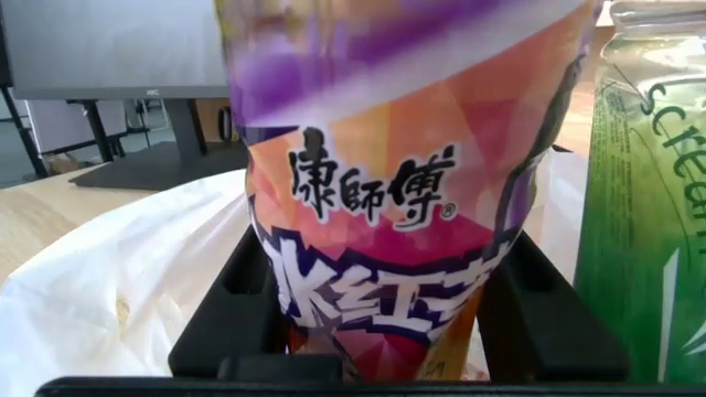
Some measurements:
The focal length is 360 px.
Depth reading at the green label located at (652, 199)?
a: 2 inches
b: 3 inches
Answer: b: 3 inches
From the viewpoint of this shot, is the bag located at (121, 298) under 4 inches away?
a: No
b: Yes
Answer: a: No
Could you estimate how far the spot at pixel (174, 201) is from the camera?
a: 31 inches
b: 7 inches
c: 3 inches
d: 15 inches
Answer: b: 7 inches
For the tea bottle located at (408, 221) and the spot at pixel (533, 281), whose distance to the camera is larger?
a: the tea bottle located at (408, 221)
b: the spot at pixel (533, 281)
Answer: b: the spot at pixel (533, 281)
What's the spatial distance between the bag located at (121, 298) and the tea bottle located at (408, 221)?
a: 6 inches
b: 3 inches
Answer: a: 6 inches
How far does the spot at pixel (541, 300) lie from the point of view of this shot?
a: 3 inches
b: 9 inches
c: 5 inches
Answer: a: 3 inches
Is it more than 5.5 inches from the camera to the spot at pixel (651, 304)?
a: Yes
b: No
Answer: b: No
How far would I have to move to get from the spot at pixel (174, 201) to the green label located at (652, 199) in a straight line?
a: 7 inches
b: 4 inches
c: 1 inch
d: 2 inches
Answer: a: 7 inches
